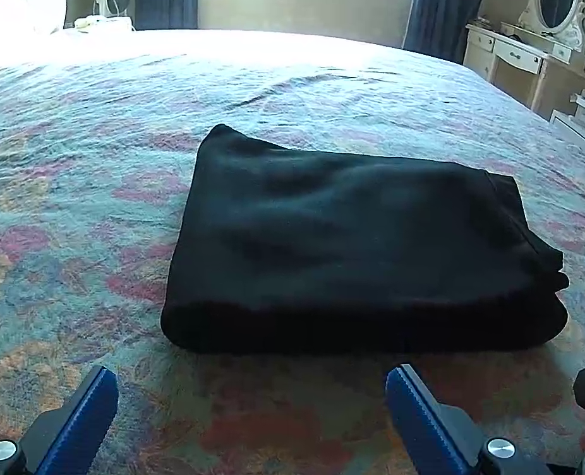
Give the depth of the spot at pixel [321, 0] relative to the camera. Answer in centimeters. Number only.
270.9
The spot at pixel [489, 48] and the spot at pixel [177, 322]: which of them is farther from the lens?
spot at pixel [489, 48]
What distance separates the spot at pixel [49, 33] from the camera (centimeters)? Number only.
129.7
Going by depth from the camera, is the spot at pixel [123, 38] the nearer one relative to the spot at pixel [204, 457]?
no
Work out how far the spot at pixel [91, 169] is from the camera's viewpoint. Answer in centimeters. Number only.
39.6
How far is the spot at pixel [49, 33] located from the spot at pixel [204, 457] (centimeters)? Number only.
183.7
